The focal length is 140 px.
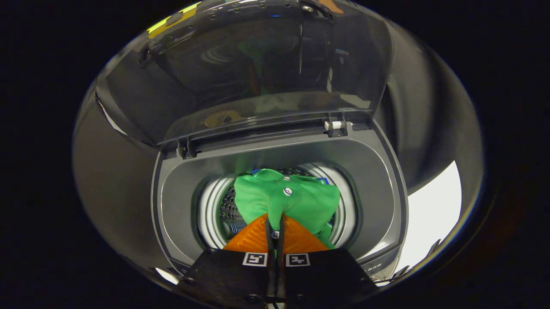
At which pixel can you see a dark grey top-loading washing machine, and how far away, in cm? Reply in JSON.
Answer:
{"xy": [378, 189], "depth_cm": 14.7}

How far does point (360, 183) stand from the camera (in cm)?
18.5

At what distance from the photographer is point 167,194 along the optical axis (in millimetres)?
162

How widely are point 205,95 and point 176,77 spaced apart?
0.047 m

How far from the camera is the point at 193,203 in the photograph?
0.208m

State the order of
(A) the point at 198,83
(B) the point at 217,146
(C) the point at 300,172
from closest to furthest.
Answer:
(A) the point at 198,83, (B) the point at 217,146, (C) the point at 300,172

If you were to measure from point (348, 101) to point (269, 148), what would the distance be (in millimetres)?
129

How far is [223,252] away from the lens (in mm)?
63

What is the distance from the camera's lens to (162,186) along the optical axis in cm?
15.6

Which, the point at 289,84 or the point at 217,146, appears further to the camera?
the point at 217,146

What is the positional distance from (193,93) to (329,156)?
0.206 meters

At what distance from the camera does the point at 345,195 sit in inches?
7.93

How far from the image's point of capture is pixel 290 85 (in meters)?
0.133

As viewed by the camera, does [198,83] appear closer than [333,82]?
Yes

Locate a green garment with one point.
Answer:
[286, 198]

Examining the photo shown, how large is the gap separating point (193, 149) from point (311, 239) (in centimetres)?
20.0

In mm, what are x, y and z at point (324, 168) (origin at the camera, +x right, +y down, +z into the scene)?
(77, 15, 226)

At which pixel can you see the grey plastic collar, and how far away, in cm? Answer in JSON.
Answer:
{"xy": [180, 189], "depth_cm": 18.7}

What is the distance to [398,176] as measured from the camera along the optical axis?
0.124 metres

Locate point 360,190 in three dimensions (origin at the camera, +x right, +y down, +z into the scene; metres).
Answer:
(0.125, 0.053, 0.185)
